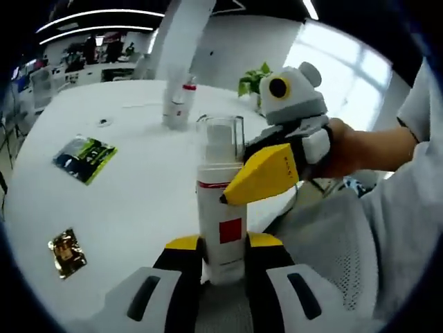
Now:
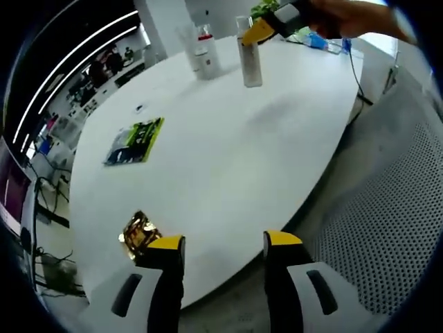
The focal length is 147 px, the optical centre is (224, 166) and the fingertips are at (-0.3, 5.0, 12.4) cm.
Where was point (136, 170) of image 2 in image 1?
[78, 188]
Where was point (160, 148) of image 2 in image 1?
[103, 178]
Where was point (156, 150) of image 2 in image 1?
[99, 179]
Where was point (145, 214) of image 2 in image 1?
[74, 235]
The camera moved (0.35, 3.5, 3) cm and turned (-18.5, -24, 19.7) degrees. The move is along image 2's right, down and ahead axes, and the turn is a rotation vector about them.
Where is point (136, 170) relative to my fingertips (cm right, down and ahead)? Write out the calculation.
In image 1: (78, 188)
Lens distortion: too large to triangulate
Depth ≈ 22.5 cm
Right of the camera ≈ -15.3 cm
Down from the camera ≈ 0.6 cm
Offset = (right, down, depth) − fingertips = (-15.3, 0.6, 22.5) − (-0.3, 5.0, 12.4) = (-15.0, -4.4, 10.1) cm
Between the fingers? no
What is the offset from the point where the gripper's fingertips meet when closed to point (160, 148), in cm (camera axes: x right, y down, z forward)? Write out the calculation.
In image 1: (103, 178)
Lens distortion: too large to triangulate
Depth ≈ 23.9 cm
Right of the camera ≈ -11.2 cm
Down from the camera ≈ -3.1 cm
Offset = (right, down, depth) − fingertips = (-11.2, -3.1, 23.9) − (-0.3, 5.0, 12.4) = (-10.9, -8.1, 11.5) cm
Between the fingers? no
